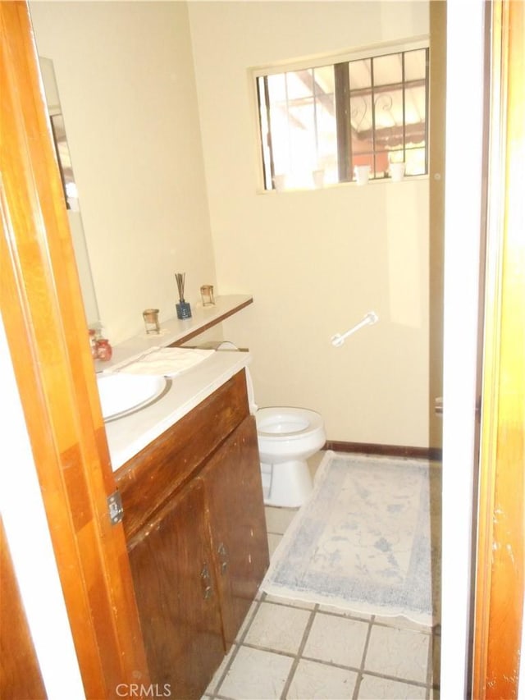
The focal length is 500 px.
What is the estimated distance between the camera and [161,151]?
7.59ft

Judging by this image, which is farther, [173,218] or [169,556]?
[173,218]

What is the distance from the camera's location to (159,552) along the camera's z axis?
1.21 meters

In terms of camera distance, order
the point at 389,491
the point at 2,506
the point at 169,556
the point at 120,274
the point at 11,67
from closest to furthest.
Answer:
the point at 11,67
the point at 2,506
the point at 169,556
the point at 120,274
the point at 389,491

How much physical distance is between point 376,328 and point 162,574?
1.77 m

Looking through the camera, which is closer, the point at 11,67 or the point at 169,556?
the point at 11,67

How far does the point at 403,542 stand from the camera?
83.1 inches

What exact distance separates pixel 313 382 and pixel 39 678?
211cm

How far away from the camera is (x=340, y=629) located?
172cm

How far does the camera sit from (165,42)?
7.63ft

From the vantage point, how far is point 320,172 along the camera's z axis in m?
2.51

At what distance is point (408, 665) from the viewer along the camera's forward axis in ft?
5.16

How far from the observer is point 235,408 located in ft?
5.29

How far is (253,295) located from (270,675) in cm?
181

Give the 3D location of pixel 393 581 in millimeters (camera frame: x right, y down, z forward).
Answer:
(501, 886, 1905)

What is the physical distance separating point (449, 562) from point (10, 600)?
0.70 m

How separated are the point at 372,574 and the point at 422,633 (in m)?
0.30

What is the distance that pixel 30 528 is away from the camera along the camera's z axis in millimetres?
813

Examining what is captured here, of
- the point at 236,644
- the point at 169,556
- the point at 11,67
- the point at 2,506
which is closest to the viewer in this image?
the point at 11,67

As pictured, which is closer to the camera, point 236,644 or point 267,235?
point 236,644

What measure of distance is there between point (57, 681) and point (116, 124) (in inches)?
74.5

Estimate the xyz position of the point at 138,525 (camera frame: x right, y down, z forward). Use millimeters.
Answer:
(-289, 408, 1156)

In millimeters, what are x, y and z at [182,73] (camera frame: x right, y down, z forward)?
(-396, -1370, 2465)
